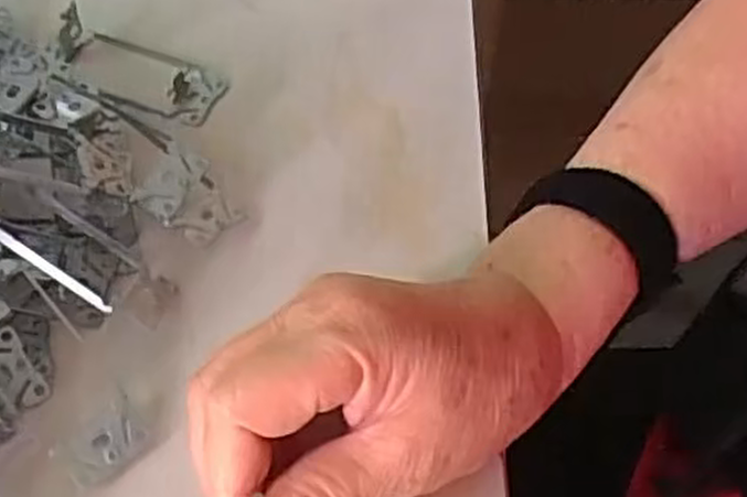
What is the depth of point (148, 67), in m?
0.428
